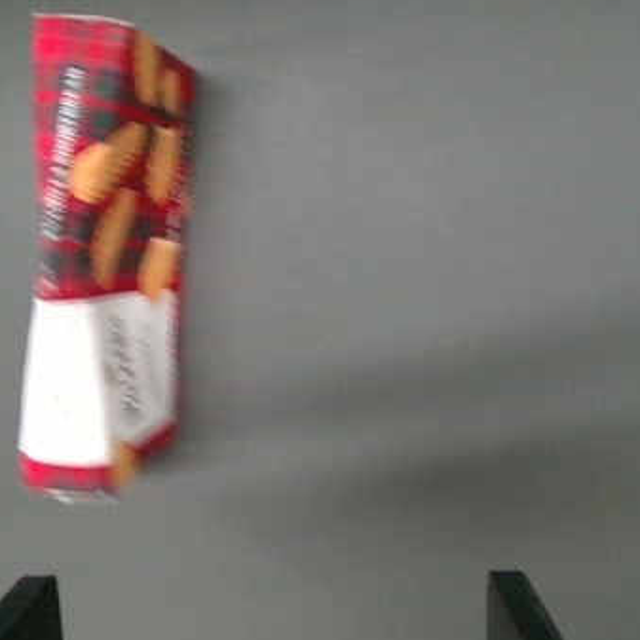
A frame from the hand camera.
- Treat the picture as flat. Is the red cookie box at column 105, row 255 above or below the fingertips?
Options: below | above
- above
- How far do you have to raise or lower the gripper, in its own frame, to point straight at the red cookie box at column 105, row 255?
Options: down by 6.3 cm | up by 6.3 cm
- up by 6.3 cm
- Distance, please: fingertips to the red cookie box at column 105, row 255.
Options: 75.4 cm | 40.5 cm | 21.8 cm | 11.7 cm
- 21.8 cm
